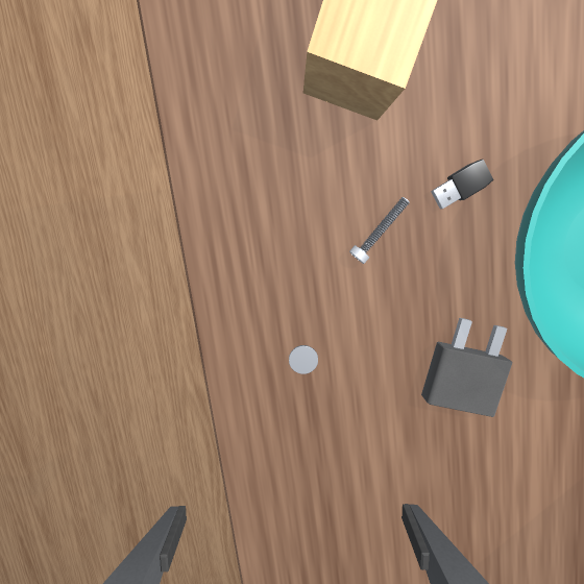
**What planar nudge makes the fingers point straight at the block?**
3.0 centimeters to the right / 16.5 centimeters up.

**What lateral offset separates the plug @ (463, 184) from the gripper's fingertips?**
9.6 centimeters to the right.

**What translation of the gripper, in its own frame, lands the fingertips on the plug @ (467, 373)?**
10.5 centimeters to the right / 0.5 centimeters up / 10.4 centimeters forward.

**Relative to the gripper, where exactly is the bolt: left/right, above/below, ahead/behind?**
5.0 centimeters to the right / 8.9 centimeters up / 11.0 centimeters forward.

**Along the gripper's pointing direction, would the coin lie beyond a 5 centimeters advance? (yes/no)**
Yes.

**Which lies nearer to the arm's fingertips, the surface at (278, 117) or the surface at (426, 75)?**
The surface at (278, 117).

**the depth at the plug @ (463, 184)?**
Approximately 21.5 centimeters.

